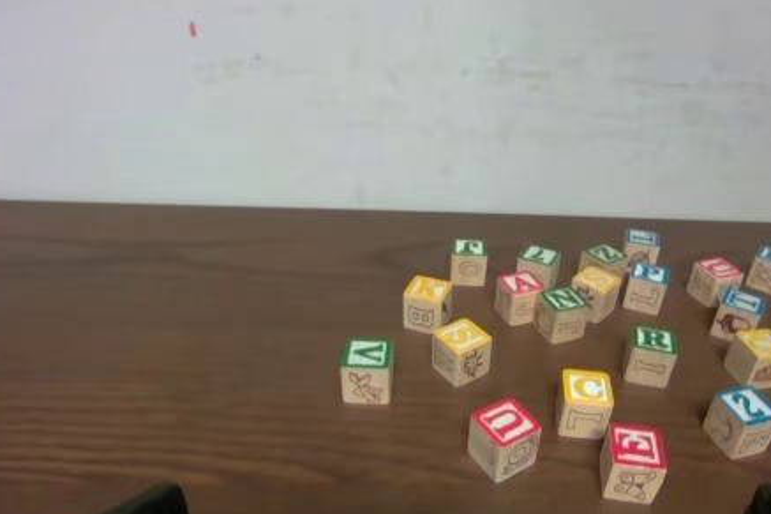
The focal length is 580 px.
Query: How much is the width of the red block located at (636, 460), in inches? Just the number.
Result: 1.3
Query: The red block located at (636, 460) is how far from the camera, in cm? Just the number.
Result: 30.7
